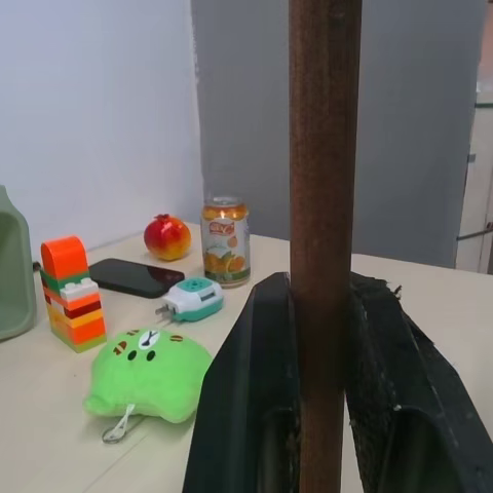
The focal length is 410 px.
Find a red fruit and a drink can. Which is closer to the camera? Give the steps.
Red fruit: at (166, 237), depth: about 62.8 cm
Drink can: at (223, 239), depth: about 52.9 cm
Comparison: 52.9 < 62.8
Closer to the camera: drink can
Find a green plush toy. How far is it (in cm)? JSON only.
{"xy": [146, 371], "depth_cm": 31.5}
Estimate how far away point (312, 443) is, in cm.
9.2
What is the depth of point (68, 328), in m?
0.407
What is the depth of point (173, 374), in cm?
31.7
